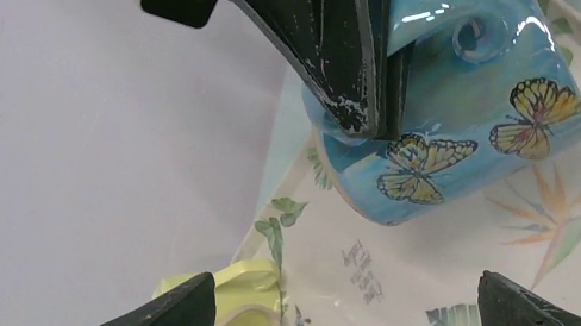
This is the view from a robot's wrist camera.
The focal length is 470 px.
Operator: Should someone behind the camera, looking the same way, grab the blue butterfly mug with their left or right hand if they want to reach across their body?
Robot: left
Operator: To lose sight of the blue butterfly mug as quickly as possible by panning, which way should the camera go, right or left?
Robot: left
